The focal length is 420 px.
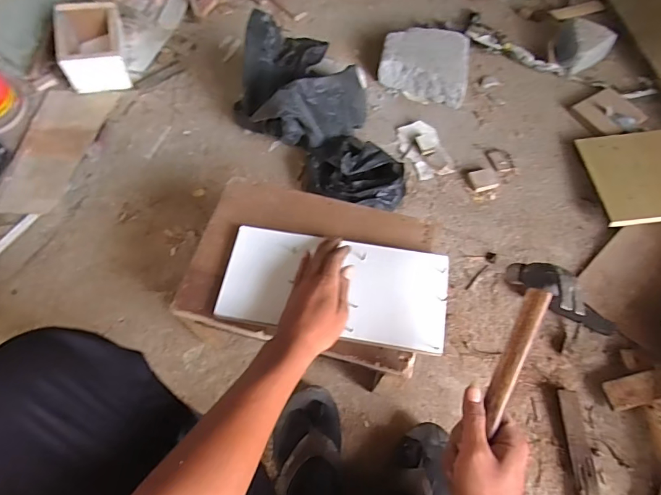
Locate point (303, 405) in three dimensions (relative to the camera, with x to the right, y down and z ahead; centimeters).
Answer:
(-4.4, 25.5, 68.0)

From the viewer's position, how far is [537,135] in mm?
953

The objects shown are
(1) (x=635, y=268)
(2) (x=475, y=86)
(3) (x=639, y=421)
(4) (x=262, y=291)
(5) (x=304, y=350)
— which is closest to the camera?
(5) (x=304, y=350)

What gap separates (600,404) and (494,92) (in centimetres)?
70.5

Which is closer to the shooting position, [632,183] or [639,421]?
[639,421]

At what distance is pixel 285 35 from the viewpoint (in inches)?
34.82

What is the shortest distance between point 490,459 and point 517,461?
2.8 centimetres

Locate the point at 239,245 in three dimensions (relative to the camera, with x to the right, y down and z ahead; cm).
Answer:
(-12.4, -0.3, 57.5)

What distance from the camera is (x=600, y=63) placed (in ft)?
3.46

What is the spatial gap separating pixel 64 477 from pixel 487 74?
1123 millimetres

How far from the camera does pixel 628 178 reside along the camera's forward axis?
0.87 metres

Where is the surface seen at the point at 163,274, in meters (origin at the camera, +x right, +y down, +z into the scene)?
(-0.317, 0.052, 0.799)

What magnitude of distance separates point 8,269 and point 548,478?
3.341ft

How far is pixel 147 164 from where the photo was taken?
91.2 cm

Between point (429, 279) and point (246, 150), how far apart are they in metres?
0.56

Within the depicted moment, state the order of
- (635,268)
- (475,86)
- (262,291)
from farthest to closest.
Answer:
(475,86) > (635,268) > (262,291)

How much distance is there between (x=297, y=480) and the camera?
0.62m

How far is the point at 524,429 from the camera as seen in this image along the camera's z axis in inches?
27.36

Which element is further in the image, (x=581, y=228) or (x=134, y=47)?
(x=134, y=47)

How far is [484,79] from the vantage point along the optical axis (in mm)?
1037

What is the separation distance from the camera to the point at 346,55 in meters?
1.08

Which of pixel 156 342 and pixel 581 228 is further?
pixel 581 228

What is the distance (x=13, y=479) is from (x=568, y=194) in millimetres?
981
